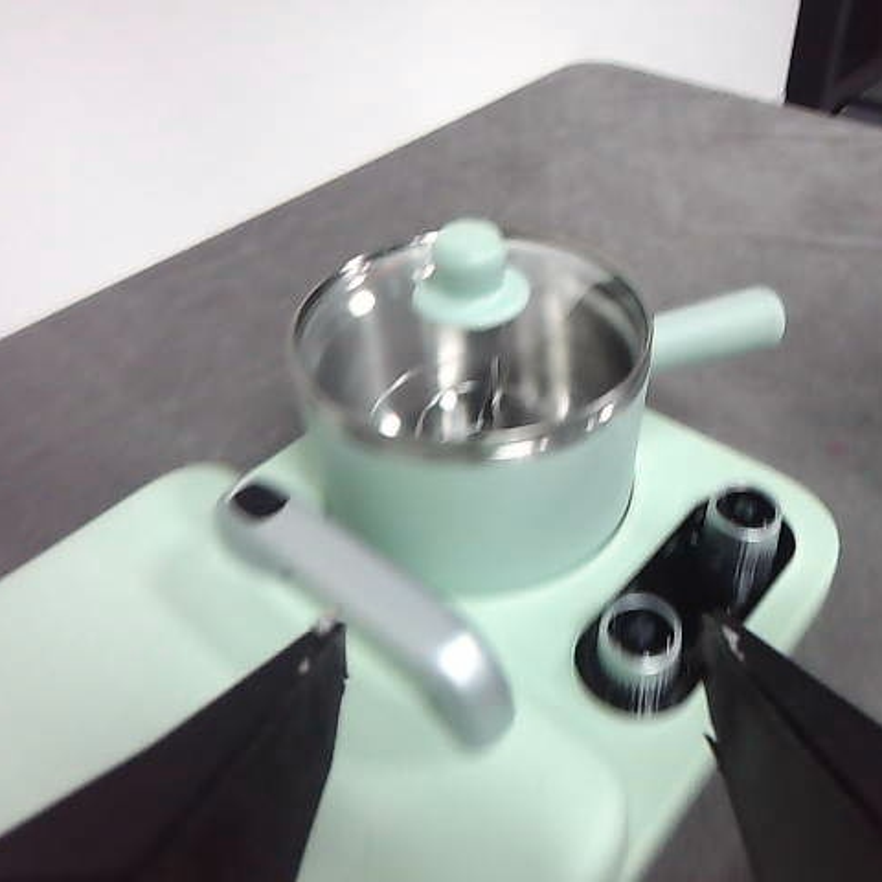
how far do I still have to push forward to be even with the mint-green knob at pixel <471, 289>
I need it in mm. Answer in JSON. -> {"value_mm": 233}
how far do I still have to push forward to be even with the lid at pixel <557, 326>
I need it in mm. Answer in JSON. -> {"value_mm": 308}
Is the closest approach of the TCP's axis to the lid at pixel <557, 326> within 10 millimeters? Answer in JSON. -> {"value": false}
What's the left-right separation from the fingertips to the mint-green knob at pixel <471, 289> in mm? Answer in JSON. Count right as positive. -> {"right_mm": -23}
